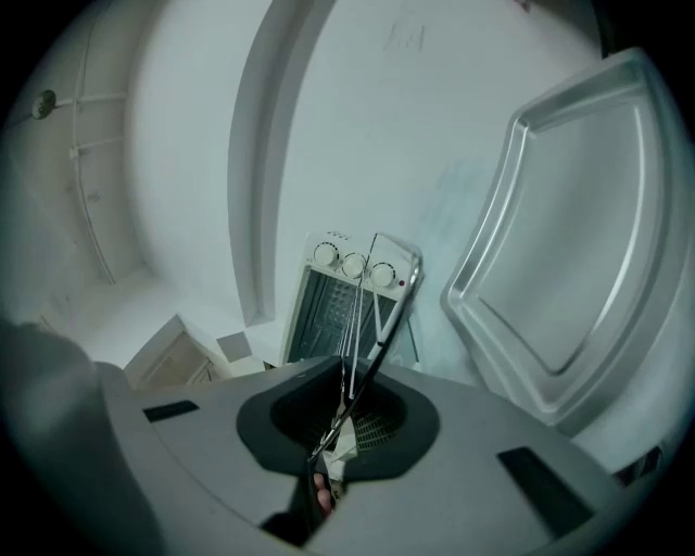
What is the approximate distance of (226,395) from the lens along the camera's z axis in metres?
0.050

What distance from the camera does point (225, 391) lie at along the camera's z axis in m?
0.052
